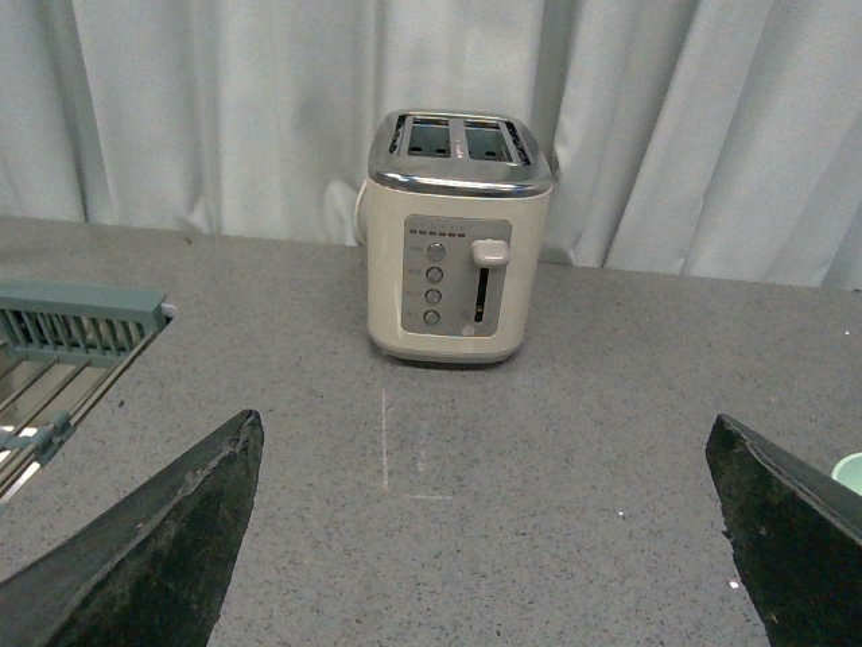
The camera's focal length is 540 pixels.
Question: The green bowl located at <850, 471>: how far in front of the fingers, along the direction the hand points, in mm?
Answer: 186mm.

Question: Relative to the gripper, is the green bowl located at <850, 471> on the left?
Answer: No.

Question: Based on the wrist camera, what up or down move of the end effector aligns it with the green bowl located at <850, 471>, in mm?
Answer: 196mm down.

